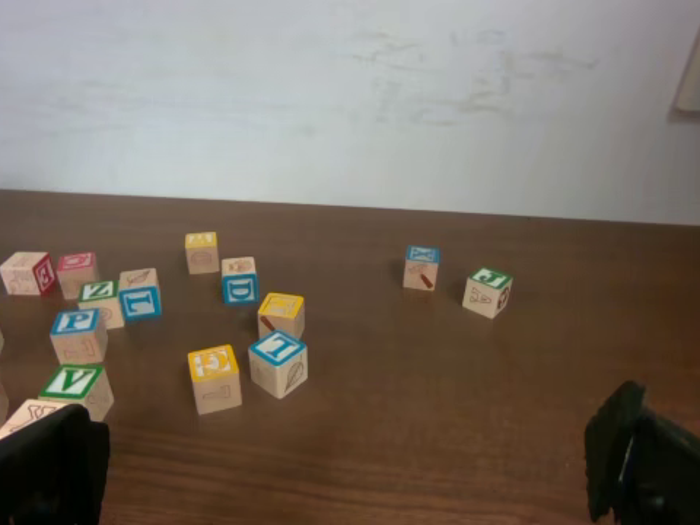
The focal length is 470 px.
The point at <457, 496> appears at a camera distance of 0.278 metres.
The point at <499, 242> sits 0.562 metres from the camera.
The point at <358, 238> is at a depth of 0.558 metres.
